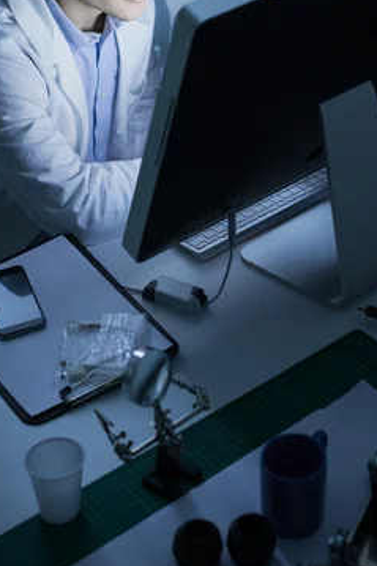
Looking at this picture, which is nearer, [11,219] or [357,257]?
[357,257]

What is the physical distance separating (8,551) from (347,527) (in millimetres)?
411

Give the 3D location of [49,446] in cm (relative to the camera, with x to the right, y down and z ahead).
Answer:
(-17, 20, 134)

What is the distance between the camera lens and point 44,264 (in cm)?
170

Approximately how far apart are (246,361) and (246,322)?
81 millimetres

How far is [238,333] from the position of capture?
1.57 meters

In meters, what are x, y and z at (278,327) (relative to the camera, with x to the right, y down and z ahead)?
(0.13, 0.07, 1.57)

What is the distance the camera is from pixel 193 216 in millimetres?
1432

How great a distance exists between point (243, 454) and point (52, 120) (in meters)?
0.85

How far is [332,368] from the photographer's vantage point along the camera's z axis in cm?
150

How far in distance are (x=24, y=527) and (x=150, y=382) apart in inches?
10.0

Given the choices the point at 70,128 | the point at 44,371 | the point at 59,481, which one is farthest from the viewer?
the point at 70,128

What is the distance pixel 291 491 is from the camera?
4.06ft

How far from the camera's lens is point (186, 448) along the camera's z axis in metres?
1.41

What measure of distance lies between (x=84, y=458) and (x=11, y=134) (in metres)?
0.70

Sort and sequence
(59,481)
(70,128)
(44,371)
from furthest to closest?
(70,128) → (44,371) → (59,481)

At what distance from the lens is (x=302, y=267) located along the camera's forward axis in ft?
5.47

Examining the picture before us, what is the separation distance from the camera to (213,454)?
140 cm

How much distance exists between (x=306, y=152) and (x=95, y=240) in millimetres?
421

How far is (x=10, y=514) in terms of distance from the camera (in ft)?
4.40

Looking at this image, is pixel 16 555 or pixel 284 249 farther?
pixel 284 249

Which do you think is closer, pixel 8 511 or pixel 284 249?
pixel 8 511

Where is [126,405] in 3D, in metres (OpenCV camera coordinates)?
(-0.08, 0.17, 1.48)
